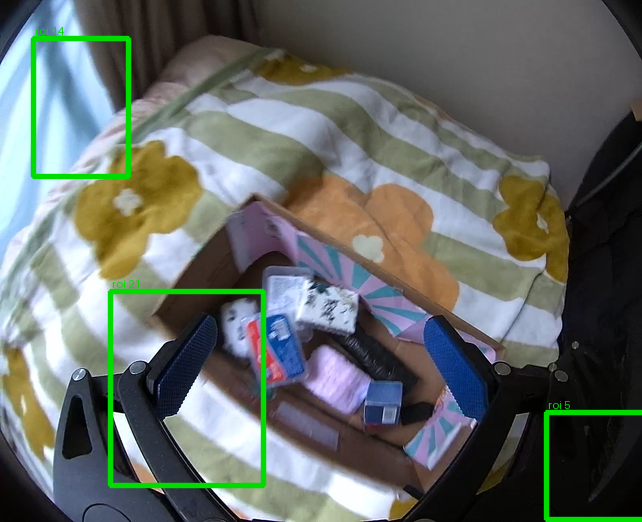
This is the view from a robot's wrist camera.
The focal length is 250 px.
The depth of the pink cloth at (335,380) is 235 millimetres.
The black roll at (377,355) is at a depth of 256 millimetres.
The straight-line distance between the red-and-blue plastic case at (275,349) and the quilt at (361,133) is 362 millimetres.
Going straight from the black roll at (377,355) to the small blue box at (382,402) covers 57 millimetres.
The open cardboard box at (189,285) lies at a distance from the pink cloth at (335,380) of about 182 millimetres.
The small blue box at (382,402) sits 209 millimetres from the camera.
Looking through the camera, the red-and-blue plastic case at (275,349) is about 229 millimetres away.
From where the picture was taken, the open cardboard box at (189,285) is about 230 millimetres away.
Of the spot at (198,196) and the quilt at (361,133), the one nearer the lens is the spot at (198,196).
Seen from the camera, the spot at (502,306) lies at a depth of 283 millimetres.
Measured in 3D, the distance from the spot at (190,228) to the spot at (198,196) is 52 millimetres.
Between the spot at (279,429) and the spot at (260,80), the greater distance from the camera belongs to the spot at (260,80).
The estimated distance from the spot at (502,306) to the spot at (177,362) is 383 millimetres.
